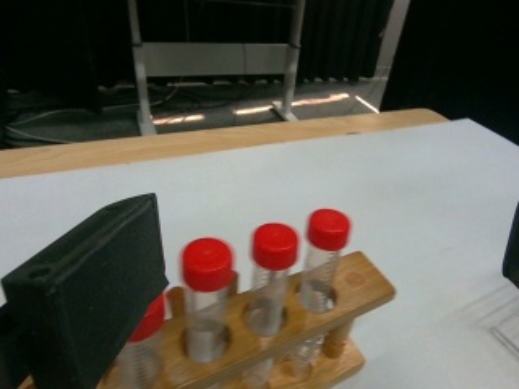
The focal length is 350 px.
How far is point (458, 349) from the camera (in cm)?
27.0
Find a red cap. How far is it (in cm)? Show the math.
Position in the image: (274, 237)
Opposite edges: (274, 224), (274, 269)
Span in the image = 269 - 224 = 45 px
Real span ≈ 2.0 cm
Distance from the camera = focal length · real span / span in the image = 350 · 2.0 / 45 = 15.6 cm
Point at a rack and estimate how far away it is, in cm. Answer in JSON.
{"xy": [364, 289], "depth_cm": 19.6}
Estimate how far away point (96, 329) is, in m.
0.063
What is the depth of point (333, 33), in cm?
234.6
